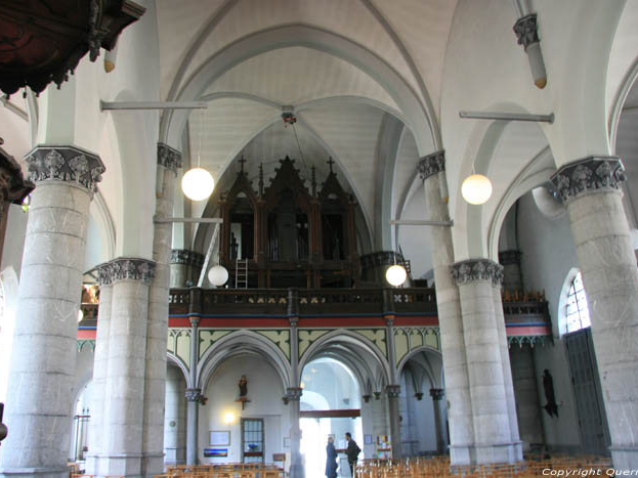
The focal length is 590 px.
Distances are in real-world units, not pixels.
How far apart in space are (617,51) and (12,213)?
51.2 ft

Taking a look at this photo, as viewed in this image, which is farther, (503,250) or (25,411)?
(503,250)

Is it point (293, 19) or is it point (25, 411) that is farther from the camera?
point (293, 19)

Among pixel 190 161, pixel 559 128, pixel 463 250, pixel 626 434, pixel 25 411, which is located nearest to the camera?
pixel 25 411

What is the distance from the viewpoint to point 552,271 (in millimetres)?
20494

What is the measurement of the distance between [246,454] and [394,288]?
8.26 meters

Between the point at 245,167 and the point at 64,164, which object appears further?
the point at 245,167

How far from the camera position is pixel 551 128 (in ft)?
31.4

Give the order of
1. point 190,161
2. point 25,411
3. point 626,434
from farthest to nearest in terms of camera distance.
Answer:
1. point 190,161
2. point 626,434
3. point 25,411

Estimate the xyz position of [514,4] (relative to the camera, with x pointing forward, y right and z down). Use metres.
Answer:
(10.14, 3.35, -4.02)

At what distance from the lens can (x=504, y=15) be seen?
11495 millimetres

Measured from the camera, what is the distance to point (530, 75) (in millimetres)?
10585

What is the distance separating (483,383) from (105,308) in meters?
7.91

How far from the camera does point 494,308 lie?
13214mm

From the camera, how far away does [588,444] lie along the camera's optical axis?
18217 millimetres

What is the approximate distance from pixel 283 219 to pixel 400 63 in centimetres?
894

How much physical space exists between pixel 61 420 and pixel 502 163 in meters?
11.6

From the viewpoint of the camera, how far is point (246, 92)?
60.0ft

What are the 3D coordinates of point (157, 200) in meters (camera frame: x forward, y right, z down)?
(12.21, -3.39, -0.81)

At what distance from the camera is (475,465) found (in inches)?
454

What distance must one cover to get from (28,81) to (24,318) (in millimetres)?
3584

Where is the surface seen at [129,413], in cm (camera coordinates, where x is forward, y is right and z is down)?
(1033, -336, 309)

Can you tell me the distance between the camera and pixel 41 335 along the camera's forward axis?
265 inches
